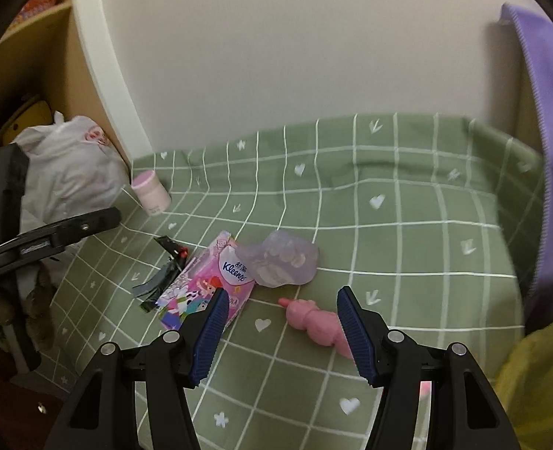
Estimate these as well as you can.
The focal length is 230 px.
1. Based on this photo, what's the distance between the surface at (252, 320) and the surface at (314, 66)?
283 millimetres
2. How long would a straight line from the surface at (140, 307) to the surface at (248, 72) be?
322 millimetres
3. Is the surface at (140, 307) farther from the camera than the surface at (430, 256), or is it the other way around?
The surface at (140, 307)
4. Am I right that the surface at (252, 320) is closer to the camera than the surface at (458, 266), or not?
No
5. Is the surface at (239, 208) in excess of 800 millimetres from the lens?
No
